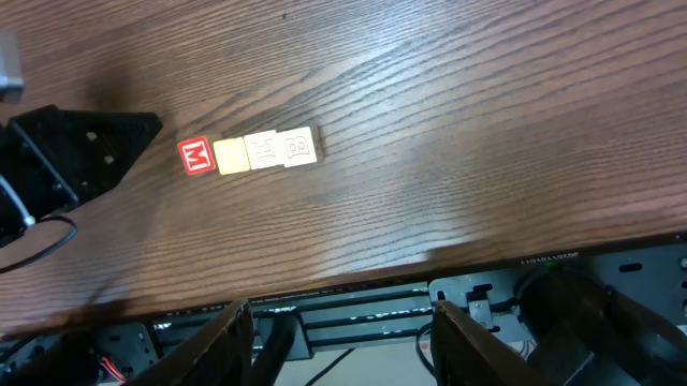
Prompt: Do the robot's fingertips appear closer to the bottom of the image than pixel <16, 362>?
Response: no

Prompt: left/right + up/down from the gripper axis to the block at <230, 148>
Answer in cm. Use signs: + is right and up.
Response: [-9.9, -2.2]

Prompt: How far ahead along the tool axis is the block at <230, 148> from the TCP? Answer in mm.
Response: 223

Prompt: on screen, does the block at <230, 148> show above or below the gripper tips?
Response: above

